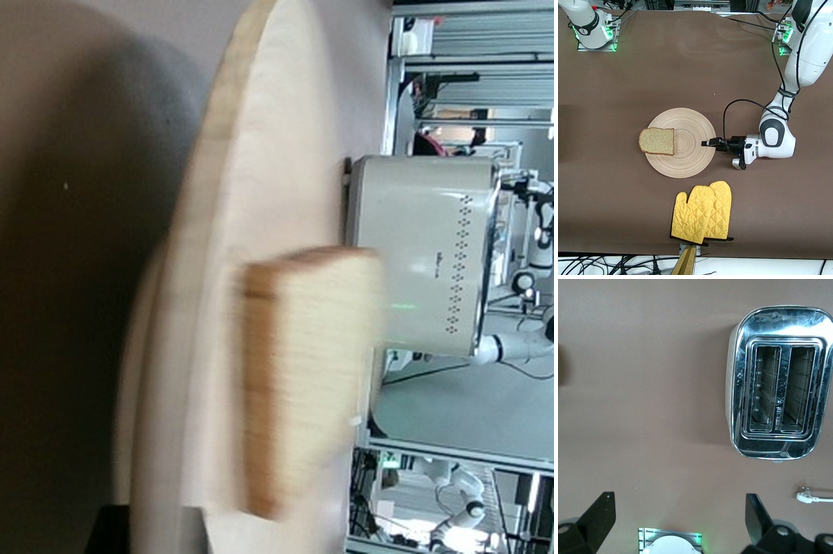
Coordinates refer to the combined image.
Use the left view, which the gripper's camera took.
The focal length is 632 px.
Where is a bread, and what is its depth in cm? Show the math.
Pixel: (311, 372)
Endpoints: (311, 249), (311, 484)
Apparent size = 484 - 249 = 235 px
Physical size ≈ 8.1 cm
Depth = focal length · physical size / apparent size = 632 · 8.1 / 235 = 21.8 cm
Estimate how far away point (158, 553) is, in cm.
10.3
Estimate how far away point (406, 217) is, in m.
0.753
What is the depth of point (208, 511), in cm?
16.4
